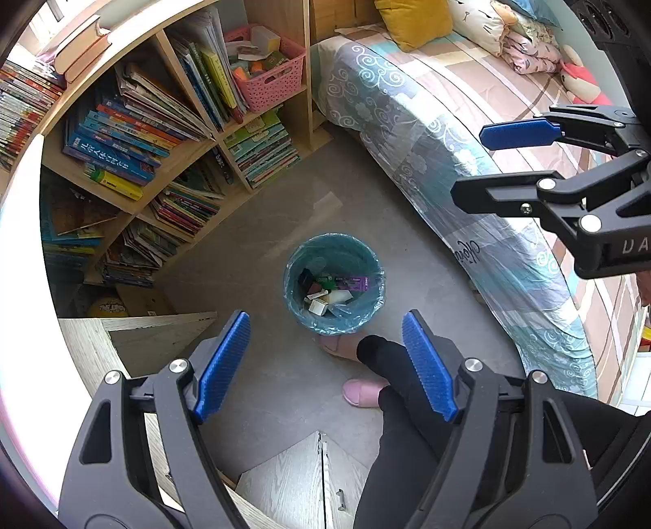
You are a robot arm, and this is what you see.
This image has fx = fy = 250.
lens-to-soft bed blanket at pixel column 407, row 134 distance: 579mm
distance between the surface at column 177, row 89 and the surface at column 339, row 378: 948mm
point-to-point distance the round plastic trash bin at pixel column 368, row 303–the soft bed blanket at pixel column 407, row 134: 453mm
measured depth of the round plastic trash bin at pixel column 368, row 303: 635mm
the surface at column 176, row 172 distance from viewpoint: 534mm
